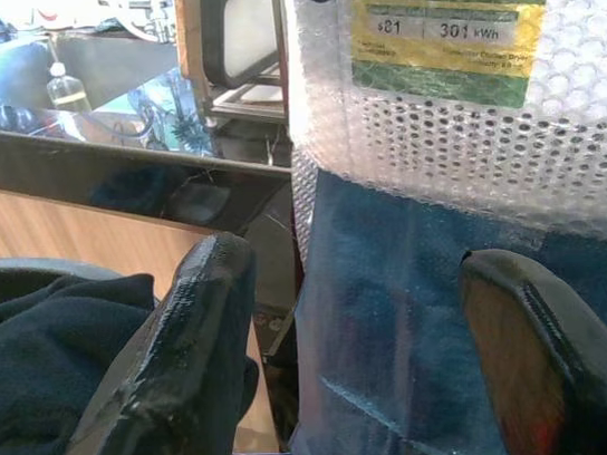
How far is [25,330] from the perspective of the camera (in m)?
0.137

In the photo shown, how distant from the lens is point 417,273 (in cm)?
29.3

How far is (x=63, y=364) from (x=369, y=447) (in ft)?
1.092

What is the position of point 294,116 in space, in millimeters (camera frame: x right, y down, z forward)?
(-7, -78, 316)

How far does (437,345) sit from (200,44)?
1.115 feet

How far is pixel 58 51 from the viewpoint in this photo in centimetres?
110.4

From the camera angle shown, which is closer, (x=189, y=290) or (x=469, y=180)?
(x=189, y=290)

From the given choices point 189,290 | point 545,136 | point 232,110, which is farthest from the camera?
point 232,110

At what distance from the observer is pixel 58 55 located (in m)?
1.109

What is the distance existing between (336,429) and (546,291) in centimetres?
42.0

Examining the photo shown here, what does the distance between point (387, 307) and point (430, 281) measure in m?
0.046

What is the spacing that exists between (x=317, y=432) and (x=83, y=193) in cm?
43.6

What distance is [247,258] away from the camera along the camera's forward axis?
0.090m

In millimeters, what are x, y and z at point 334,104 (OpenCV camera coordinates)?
(18, -72, 260)

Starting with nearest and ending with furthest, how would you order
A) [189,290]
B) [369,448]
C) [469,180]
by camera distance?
1. [189,290]
2. [469,180]
3. [369,448]

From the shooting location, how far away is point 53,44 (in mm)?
1095

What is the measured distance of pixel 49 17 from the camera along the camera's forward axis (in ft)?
3.586

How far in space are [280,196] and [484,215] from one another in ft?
0.822

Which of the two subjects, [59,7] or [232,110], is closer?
[232,110]

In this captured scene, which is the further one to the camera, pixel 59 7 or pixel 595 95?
pixel 59 7

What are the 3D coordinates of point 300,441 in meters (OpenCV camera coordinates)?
(-0.003, 0.287, 0.616)

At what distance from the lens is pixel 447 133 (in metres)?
0.222

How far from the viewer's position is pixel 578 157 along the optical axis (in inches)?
7.82
